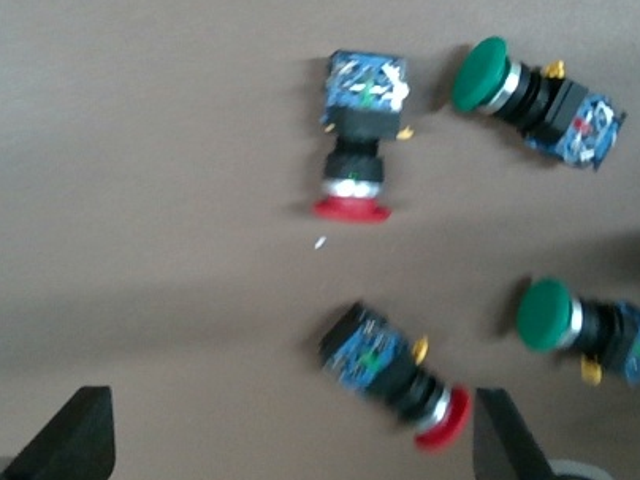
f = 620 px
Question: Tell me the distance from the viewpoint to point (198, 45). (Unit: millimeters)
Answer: 289

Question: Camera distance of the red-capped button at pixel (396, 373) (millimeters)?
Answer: 308

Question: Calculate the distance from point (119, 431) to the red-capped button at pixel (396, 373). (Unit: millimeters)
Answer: 150

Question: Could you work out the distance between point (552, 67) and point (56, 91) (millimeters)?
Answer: 241

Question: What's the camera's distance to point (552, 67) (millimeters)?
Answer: 295

